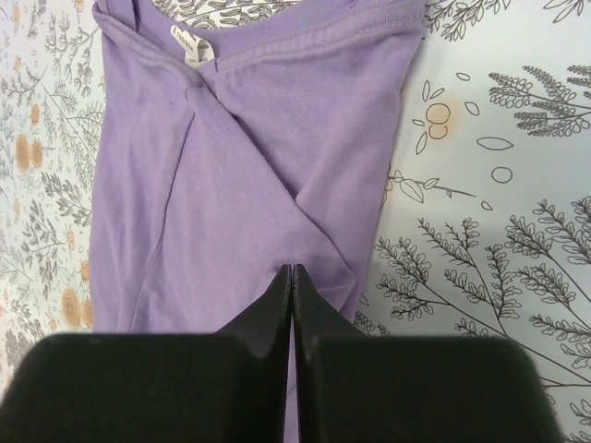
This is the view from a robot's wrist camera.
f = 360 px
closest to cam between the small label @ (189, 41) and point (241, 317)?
point (241, 317)
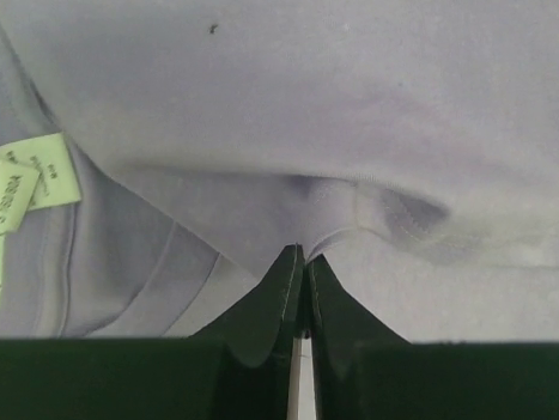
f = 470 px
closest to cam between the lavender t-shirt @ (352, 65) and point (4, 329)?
the lavender t-shirt @ (352, 65)
